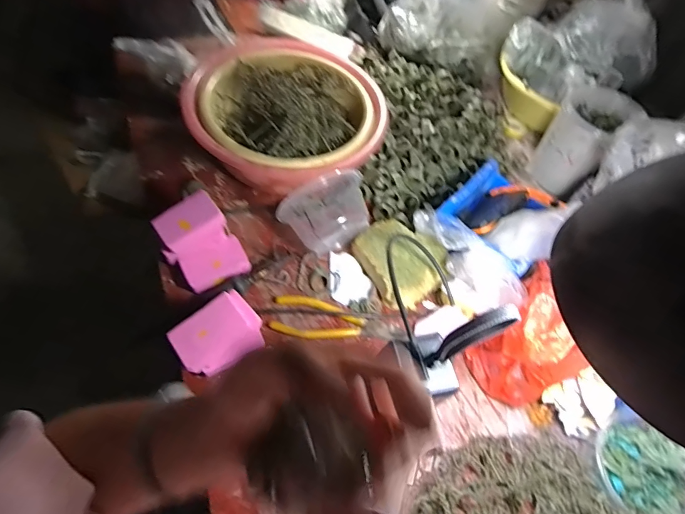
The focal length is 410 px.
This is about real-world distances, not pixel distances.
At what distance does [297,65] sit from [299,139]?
0.190 metres

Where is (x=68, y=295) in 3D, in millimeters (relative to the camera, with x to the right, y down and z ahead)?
(-944, 133, 1401)

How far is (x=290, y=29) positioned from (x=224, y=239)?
1.719 feet

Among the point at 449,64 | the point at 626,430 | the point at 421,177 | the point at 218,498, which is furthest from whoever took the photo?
the point at 449,64

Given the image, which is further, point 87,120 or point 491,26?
point 87,120

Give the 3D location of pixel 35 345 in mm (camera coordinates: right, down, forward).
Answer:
(-1028, 296, 1360)

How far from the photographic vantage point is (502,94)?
0.795 meters

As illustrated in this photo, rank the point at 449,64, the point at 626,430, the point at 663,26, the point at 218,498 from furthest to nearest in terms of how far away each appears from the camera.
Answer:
the point at 663,26 > the point at 449,64 > the point at 626,430 > the point at 218,498

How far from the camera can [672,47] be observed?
1203 mm

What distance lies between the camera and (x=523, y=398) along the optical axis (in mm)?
445

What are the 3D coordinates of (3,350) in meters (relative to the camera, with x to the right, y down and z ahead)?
(-1.096, 0.302, 1.313)

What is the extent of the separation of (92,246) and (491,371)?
140.8 cm

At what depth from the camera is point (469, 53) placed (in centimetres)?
72.7

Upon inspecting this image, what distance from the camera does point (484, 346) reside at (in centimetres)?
48.1

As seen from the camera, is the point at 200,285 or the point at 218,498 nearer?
the point at 218,498

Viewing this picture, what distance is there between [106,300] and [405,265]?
1341 millimetres

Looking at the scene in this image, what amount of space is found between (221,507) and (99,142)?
1.299m

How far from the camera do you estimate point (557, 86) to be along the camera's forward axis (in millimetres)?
677

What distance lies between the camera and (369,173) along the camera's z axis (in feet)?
1.993

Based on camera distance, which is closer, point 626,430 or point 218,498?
point 218,498

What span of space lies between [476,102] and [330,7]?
1.231 ft

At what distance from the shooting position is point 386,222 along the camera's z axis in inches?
21.08

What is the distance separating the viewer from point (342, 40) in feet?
2.677
